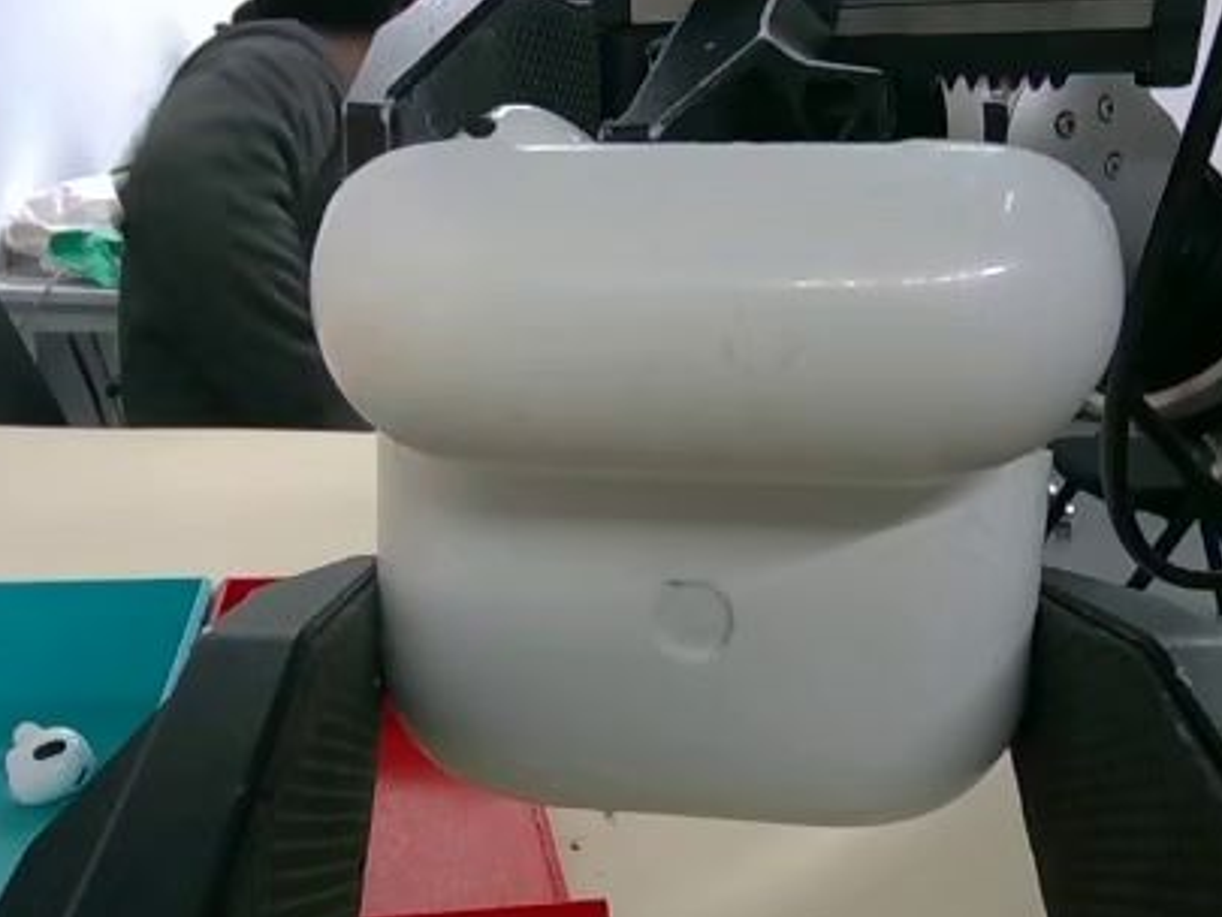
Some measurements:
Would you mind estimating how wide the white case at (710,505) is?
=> 5.0 cm
